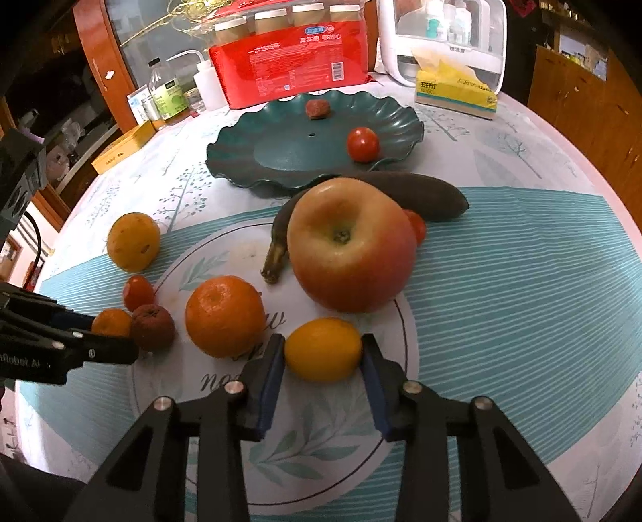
The distance from the camera to the big apple located at (350, 244) is 10.4 centimetres.
A string stretched from the small yellow fruit located at (322, 350) to the tissue box located at (456, 95) would measure 40.2 centimetres.
From the big apple located at (350, 244) to the blackened banana located at (425, 194) it is 8.4 centimetres.
Of the tissue box located at (456, 95) and the red package located at (288, 68), the one farther from the camera is the red package.
Between the small reddish fruit located at (317, 109) and the mid-sized orange located at (224, 316), the lens is nearest to the mid-sized orange.
Along the camera's viewing axis, the small yellow fruit located at (322, 350) is 10.1 centimetres out.
